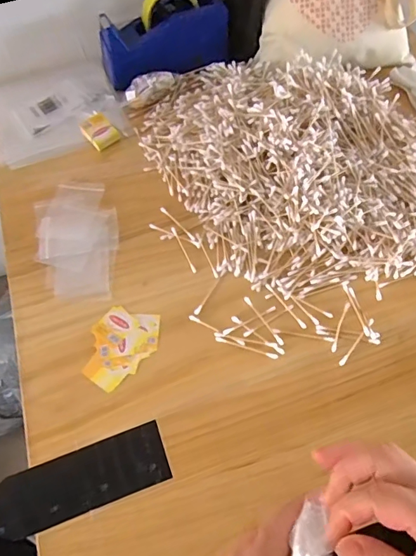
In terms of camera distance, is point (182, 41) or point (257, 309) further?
point (182, 41)

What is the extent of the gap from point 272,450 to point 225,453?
4.9 centimetres

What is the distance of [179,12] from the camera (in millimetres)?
706

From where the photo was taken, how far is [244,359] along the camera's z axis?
508 millimetres

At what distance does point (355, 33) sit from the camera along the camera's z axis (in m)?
0.707

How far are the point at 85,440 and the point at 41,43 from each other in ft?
2.074

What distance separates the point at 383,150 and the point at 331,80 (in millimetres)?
127

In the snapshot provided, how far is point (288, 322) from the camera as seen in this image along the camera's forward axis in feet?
1.746

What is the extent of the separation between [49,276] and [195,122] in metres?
0.298

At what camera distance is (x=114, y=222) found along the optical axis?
2.000 ft

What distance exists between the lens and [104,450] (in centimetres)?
46.2

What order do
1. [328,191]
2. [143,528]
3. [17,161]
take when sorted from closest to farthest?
[143,528] < [328,191] < [17,161]

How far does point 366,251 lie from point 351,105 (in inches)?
9.12

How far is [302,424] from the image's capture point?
0.471m

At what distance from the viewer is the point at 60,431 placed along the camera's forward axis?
0.473 meters

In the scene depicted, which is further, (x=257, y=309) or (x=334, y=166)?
(x=334, y=166)

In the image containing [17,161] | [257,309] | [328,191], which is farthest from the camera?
[17,161]

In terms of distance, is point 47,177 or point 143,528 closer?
point 143,528

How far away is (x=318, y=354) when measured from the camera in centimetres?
50.9

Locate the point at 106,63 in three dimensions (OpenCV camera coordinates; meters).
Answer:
(-0.167, -0.351, 0.744)

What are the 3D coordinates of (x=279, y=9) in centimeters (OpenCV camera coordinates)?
(11.1, -41.7, 70.3)

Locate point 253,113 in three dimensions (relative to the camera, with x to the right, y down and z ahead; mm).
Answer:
(64, -227, 621)

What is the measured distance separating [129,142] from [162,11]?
21.4 cm
